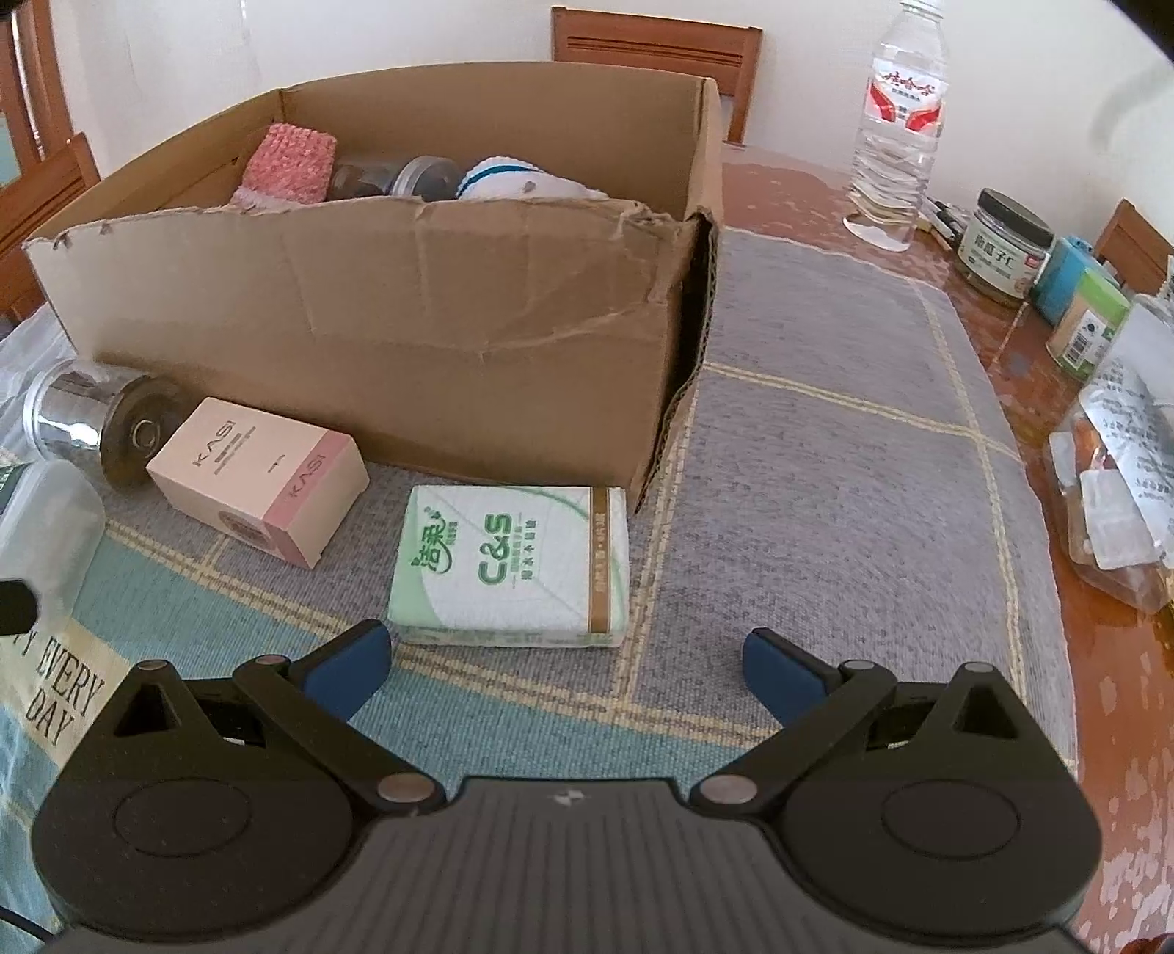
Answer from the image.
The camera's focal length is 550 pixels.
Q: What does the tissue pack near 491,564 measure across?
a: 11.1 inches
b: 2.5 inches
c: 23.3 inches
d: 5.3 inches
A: b
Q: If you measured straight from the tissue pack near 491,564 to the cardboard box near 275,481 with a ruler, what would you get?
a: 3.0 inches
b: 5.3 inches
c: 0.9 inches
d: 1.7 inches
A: a
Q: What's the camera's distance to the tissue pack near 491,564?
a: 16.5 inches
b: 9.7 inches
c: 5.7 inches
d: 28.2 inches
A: c
